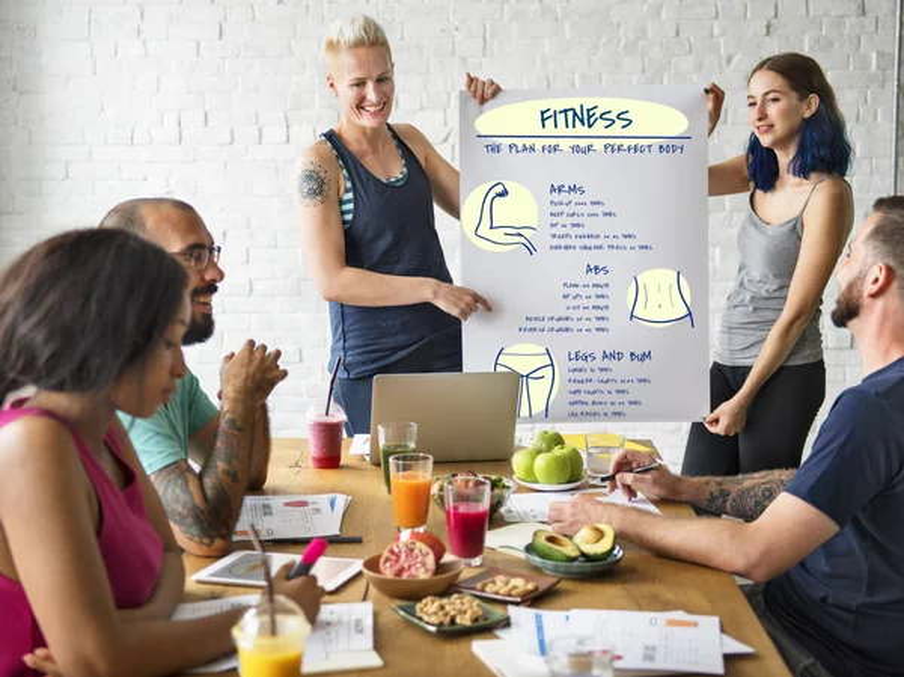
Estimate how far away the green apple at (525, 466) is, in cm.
221.1
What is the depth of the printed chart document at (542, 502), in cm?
205.9
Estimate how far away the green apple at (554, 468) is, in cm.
217.6
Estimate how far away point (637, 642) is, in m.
1.367
